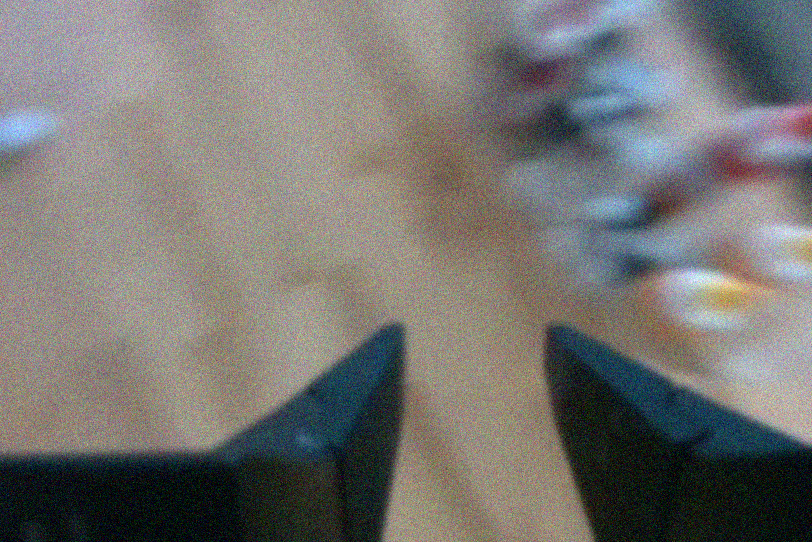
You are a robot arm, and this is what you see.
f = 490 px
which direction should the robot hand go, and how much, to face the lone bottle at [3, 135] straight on left by 266 millimetres, up by 28 millimetres
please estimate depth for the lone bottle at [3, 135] 286 millimetres
